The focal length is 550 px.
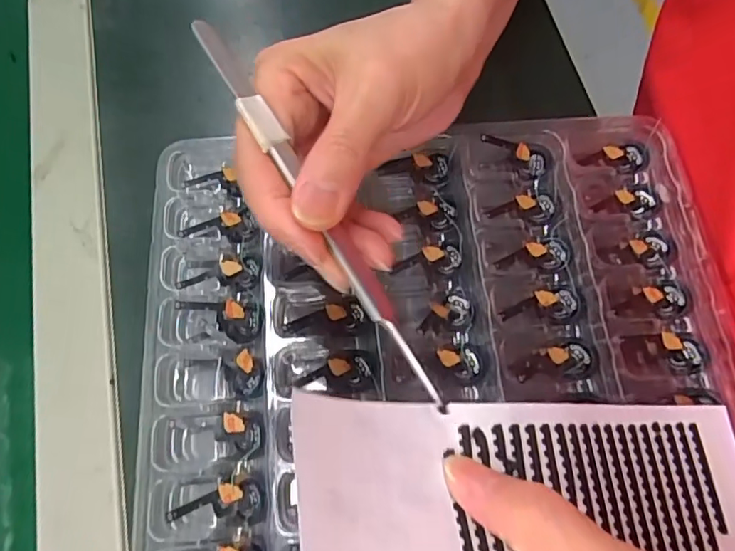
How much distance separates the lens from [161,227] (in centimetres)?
24.7

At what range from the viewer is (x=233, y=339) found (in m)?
0.26

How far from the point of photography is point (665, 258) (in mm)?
277

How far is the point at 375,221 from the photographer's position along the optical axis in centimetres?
20.4

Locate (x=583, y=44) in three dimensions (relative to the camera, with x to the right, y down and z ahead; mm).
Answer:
(254, -279, 653)

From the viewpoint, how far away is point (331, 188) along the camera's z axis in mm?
179

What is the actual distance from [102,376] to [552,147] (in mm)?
260

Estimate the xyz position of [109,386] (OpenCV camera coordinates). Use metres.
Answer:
(-0.135, 0.056, 0.281)

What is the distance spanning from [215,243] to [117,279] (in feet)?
0.23

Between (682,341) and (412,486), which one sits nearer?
(412,486)

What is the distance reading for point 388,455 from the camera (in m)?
0.19

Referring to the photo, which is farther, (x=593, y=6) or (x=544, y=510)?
(x=593, y=6)

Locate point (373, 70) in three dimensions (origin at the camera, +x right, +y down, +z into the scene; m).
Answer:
(0.001, -0.073, 0.187)

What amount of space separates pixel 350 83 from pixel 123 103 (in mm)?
196

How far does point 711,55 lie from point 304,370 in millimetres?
236

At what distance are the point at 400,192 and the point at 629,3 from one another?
1.736 ft

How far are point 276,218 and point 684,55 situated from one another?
9.09 inches

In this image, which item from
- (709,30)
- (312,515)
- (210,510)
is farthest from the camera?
(709,30)

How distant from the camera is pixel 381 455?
0.18 metres

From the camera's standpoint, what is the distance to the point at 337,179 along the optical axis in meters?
0.18

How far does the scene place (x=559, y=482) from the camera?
0.21 m

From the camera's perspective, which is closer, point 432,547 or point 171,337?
point 432,547

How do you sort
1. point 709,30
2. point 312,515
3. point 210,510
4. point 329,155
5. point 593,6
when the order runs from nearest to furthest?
point 312,515
point 329,155
point 210,510
point 709,30
point 593,6
